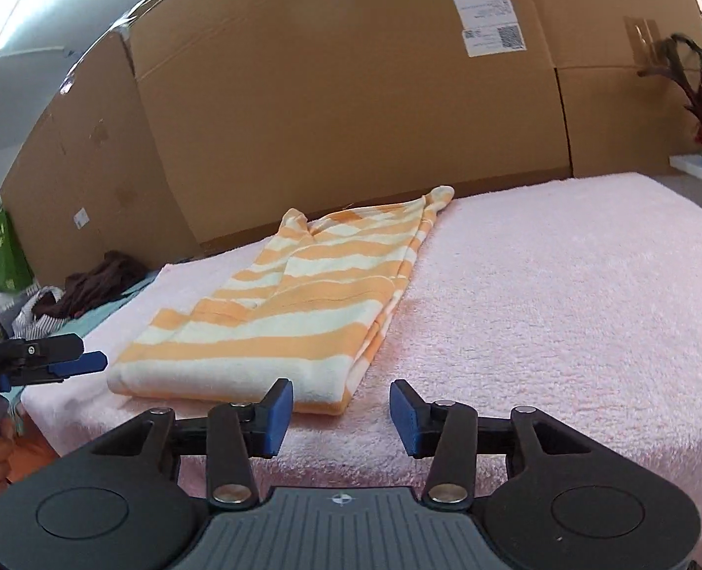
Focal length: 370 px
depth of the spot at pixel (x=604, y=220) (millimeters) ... 294
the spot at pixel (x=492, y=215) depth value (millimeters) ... 387
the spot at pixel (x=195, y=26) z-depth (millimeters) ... 428
